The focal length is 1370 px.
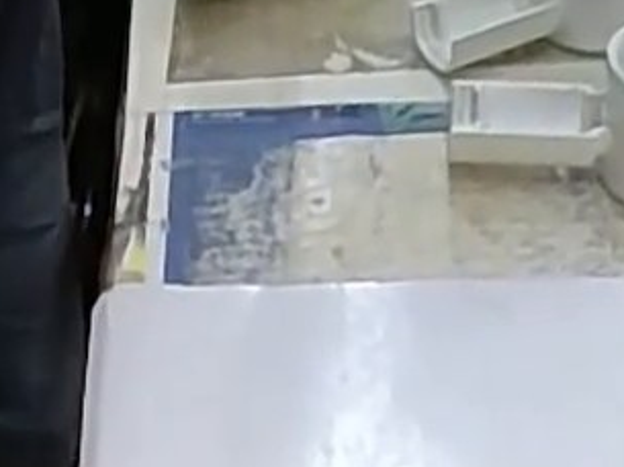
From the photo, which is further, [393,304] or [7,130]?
[7,130]

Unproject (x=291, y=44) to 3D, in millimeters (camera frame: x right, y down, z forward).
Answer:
(-9, -81, 585)

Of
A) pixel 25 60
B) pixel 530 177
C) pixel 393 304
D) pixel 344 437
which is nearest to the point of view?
pixel 344 437

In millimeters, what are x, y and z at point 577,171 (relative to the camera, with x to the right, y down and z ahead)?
(99, -23, 511)

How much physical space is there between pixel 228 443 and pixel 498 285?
0.118 meters

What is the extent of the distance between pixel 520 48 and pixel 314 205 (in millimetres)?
133

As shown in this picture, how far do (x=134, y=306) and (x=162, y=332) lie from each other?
1.8 cm

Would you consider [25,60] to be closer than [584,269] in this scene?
No

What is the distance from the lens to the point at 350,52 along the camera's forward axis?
23.10 inches

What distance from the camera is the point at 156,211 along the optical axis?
50.2 cm

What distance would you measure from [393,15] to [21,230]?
0.550m

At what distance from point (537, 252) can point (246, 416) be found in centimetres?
13.1

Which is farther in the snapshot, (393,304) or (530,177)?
(530,177)

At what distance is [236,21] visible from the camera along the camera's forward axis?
0.603 metres

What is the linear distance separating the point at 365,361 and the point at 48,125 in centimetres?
68.3

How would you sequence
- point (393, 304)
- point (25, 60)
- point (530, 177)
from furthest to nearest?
point (25, 60) → point (530, 177) → point (393, 304)

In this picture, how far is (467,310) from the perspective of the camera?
46.3cm

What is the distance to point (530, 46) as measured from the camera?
1.891 feet

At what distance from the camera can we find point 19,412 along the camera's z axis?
1172 mm

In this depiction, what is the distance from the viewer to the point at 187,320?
452 mm

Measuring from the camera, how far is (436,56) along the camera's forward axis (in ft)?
1.860

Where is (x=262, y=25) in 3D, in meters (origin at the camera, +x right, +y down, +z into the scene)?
(-0.022, -0.092, 0.600)

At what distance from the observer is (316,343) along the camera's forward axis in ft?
1.446
